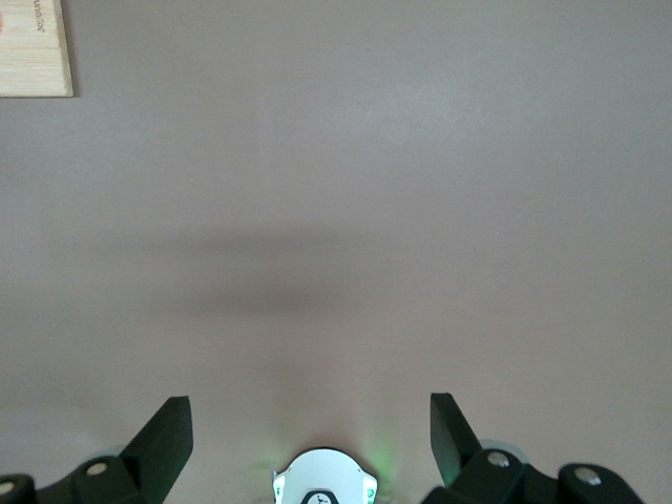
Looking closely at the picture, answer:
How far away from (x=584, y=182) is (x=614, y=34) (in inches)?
7.93

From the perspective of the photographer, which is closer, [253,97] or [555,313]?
[253,97]

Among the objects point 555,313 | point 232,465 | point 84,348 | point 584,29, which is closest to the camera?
point 584,29

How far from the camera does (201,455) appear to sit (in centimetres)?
73.8

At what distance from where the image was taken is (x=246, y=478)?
747mm

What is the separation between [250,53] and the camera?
57.8cm

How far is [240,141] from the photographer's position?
1.990ft

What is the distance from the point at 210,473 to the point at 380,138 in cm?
66.7

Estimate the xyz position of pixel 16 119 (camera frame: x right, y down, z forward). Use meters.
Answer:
(-0.489, -0.204, 0.611)

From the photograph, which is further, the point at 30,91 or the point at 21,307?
the point at 21,307

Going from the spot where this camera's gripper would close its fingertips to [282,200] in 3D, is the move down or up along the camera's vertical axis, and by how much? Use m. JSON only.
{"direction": "up", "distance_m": 0.142}

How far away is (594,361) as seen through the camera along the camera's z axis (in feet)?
2.189

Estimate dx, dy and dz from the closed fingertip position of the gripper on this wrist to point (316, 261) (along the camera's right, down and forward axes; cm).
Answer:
(-2.4, -4.7, 48.2)

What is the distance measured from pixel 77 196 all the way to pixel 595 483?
0.733 meters

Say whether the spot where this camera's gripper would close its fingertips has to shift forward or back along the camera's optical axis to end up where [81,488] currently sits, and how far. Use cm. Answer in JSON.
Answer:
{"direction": "back", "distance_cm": 6.7}

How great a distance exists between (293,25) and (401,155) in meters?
0.238

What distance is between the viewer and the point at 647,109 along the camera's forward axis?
575 millimetres

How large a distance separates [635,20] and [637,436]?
2.165ft

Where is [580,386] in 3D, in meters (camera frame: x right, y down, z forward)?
(0.407, 0.225, 0.679)

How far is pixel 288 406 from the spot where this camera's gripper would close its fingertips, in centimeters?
58.8

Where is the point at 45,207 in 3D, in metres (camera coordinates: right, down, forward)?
(-0.466, -0.074, 0.641)

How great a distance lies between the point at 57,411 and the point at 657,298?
104.1 cm

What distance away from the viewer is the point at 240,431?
72.3cm

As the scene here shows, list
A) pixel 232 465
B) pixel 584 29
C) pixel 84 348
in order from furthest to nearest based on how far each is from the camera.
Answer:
pixel 232 465 → pixel 84 348 → pixel 584 29

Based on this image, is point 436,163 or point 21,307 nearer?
point 436,163

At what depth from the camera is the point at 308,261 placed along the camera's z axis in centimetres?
64.6

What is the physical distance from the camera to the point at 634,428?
69.3 centimetres
